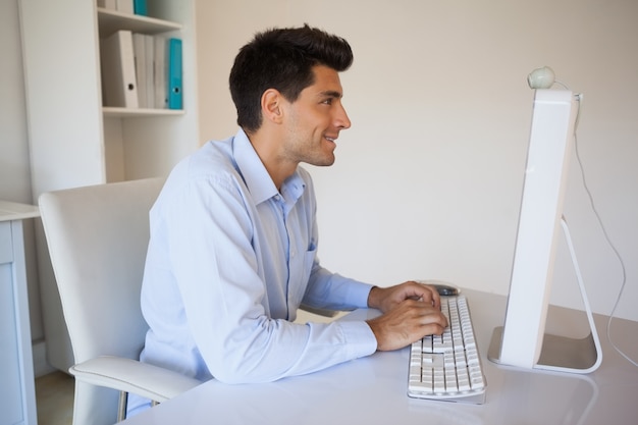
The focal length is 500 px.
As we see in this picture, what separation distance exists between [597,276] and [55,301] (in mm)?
2396

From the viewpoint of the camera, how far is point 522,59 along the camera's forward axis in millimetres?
2336

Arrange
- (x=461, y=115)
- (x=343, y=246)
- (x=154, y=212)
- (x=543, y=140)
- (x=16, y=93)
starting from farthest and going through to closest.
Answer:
(x=343, y=246) → (x=461, y=115) → (x=16, y=93) → (x=154, y=212) → (x=543, y=140)

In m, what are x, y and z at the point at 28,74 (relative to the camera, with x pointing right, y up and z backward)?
(-1.21, 0.57, -2.09)

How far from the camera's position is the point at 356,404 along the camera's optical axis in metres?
0.74

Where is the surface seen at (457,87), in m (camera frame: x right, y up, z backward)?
(0.70, 0.63, -2.53)

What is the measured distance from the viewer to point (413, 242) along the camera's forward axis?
2779mm

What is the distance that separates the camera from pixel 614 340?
40.3 inches

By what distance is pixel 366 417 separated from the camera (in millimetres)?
703

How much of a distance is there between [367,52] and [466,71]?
1.99 ft

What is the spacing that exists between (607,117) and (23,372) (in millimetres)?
2471

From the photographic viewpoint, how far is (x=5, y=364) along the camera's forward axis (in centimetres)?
163

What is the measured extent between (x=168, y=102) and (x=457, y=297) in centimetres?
153

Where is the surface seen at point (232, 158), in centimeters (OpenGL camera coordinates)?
(-19, 12, -112)

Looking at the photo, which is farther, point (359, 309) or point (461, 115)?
point (461, 115)

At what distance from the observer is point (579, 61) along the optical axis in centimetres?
220

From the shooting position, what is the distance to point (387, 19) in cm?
274

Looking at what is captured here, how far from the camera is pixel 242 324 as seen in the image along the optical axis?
2.77ft

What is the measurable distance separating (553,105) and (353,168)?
2.19 metres

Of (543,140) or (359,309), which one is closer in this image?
(543,140)

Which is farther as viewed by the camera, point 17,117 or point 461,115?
point 461,115

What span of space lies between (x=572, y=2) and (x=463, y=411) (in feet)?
6.90

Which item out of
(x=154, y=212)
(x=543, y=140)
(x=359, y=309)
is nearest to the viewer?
(x=543, y=140)
